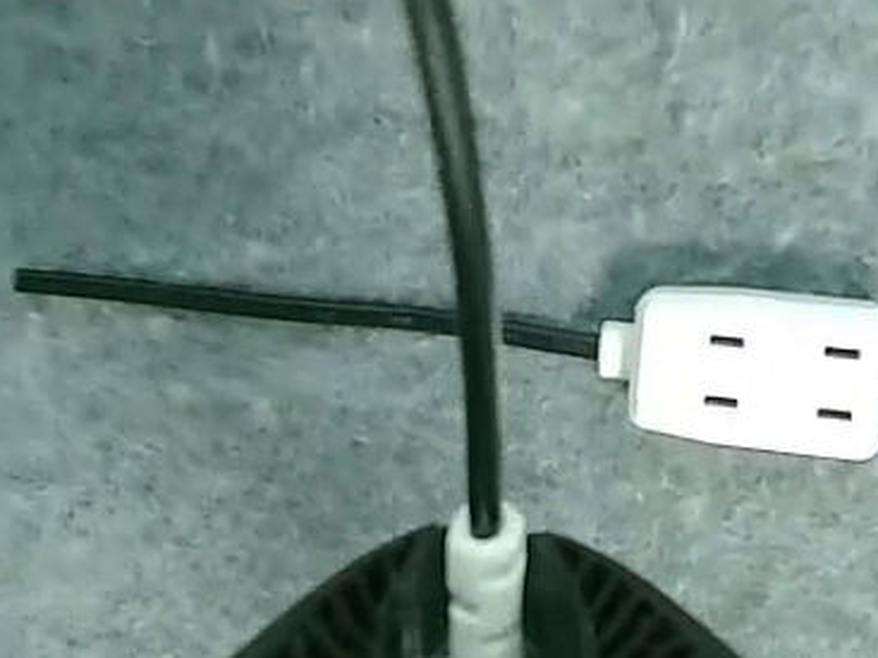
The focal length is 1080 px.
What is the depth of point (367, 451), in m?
0.235
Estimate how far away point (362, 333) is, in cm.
23.0
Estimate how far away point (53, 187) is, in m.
0.230
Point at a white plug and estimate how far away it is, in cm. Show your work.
Pixel: (728, 367)
Endpoints: (735, 445), (752, 290)
Size in the image = sqrt((752 - 735)**2 + (445 - 290)**2) = 156 px
Physical size ~ 3.0 cm
Depth = focal length * physical size / size in the image = 1080 * 3.0 / 156 = 20.8 cm
